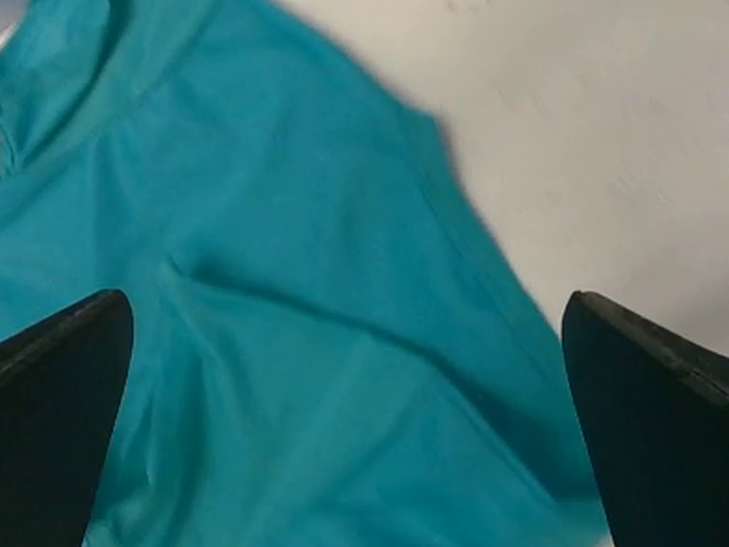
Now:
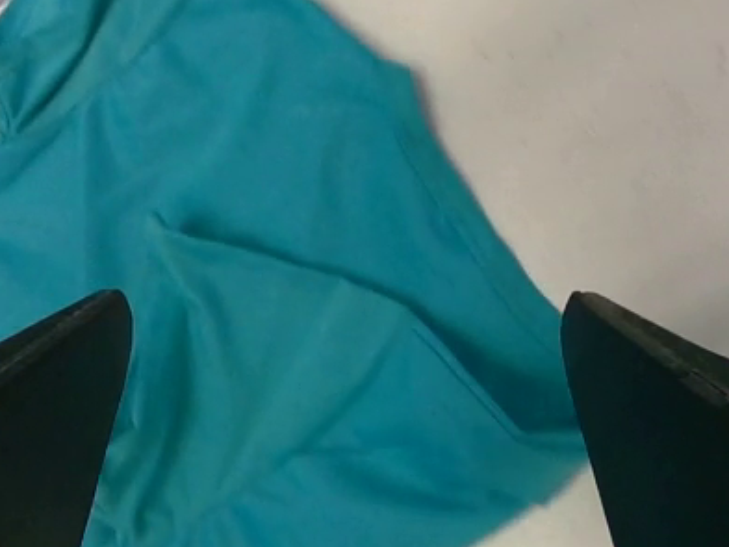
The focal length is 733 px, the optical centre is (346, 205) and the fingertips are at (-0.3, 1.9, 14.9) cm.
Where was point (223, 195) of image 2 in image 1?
[238, 239]
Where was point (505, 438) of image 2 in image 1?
[534, 503]
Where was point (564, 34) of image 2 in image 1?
[591, 84]
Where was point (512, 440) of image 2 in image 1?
[542, 505]
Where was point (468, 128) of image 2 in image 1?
[494, 180]
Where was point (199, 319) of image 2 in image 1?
[214, 371]
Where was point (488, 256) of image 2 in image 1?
[516, 313]
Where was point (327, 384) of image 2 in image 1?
[348, 440]
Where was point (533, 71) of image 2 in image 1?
[560, 123]
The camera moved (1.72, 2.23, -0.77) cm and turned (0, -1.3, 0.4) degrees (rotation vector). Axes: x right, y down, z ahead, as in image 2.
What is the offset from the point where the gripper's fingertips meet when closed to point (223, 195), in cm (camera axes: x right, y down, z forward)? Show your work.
Same point in image 1: (238, 239)
Lens distortion: small
Corrected for the turn = (238, 239) rotated by (0, 1.3, -0.4) degrees = (255, 240)
Disparity in y = 240 - 195 = 45 px
Pixels from centre = 240 - 205 = 35 px
Depth = (focal length × move down - pixels from centre × move ahead) / disparity = (733 × 2.23 - 35 × (-0.77)) / 45 = (1634.59 - (-26.95)) / 45 = 1661.54 / 45 = 36.9 cm
Right of the camera = (x - centre x) × depth / focal length = (223 - 346) × 36.9 / 733 = -6.2 cm
Down from the camera = (y - centre y) × depth / focal length = (195 - 205) × 36.9 / 733 = -0.5 cm
Offset = (right, down, depth) - fingertips = (-6.2, -0.5, 36.9) - (-0.3, 1.9, 14.9) = (-5.9, -2.4, 22.0) cm
If I closed now, would that point be between the fingertips? no
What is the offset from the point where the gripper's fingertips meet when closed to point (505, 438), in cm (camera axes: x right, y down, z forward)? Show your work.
Same point in image 1: (534, 503)
Lens distortion: small
Corrected for the turn = (534, 503) rotated by (0, 1.3, -0.4) degrees = (554, 503)
Disparity in y = 503 - 438 = 65 px
Pixels from centre = 503 - 205 = 298 px
Depth = (focal length × move down - pixels from centre × move ahead) / disparity = (733 × 2.23 - 298 × (-0.77)) / 65 = (1634.59 - (-229.46)) / 65 = 1864.05 / 65 = 28.7 cm
Right of the camera = (x - centre x) × depth / focal length = (505 - 346) × 28.7 / 733 = 6.2 cm
Down from the camera = (y - centre y) × depth / focal length = (438 - 205) × 28.7 / 733 = 9.1 cm
Offset = (right, down, depth) - fingertips = (6.2, 9.1, 28.7) - (-0.3, 1.9, 14.9) = (6.5, 7.2, 13.8) cm
If I closed now, would that point be between the fingertips? no
